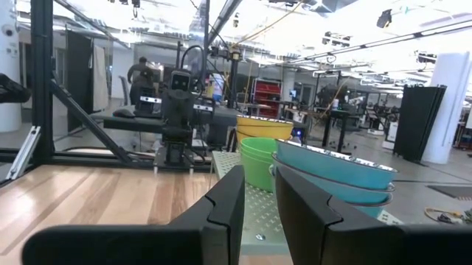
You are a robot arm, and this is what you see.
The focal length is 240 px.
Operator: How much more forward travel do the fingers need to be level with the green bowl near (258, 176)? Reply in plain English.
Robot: The gripper's remaining advance to be level with the green bowl near (258, 176) is 19.9 centimeters.
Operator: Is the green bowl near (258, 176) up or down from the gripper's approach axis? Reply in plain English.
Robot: In the tool frame, the vertical direction toward the green bowl near (258, 176) is down.
